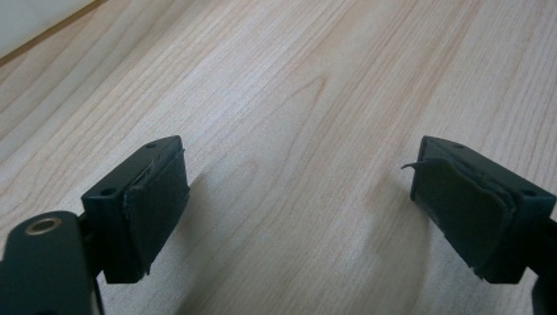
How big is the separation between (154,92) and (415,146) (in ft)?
0.352

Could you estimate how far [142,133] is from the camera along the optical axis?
0.363 feet

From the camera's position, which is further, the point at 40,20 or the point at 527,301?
the point at 40,20

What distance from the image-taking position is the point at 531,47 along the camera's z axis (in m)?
0.130

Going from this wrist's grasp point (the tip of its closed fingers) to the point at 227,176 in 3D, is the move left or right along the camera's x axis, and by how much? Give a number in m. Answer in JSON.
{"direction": "left", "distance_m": 0.028}

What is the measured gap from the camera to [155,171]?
0.072 m

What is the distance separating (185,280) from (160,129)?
0.057 meters

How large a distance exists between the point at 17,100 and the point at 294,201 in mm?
121

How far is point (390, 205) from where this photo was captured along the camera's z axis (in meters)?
0.099

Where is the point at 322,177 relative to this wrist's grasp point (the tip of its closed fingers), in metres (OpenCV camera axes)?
(0.006, 0.005, -0.008)

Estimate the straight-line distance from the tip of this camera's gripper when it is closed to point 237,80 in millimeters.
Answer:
45

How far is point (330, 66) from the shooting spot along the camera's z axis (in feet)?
0.410

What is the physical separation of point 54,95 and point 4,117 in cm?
1.9

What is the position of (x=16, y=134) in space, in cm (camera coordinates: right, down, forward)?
(-10.2, -0.9, 11.0)

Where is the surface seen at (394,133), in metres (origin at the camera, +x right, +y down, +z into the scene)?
(0.045, -0.010, 0.111)

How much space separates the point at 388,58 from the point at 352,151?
51 millimetres

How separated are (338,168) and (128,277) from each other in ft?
0.239

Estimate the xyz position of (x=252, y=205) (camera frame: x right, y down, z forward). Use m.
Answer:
(-0.009, 0.017, 0.099)

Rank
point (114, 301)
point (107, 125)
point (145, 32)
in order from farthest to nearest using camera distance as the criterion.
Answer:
point (145, 32) > point (107, 125) > point (114, 301)

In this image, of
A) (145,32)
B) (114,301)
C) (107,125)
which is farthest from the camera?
(145,32)

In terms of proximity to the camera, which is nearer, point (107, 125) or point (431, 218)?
point (431, 218)

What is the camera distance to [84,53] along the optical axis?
12.7cm

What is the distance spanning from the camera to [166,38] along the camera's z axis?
0.131m

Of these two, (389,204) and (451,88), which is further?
(451,88)

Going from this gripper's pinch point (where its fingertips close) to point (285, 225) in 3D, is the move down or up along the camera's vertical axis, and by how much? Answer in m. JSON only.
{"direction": "down", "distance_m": 0.021}

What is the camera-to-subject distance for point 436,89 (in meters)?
0.120

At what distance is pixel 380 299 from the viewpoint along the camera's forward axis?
0.284 ft
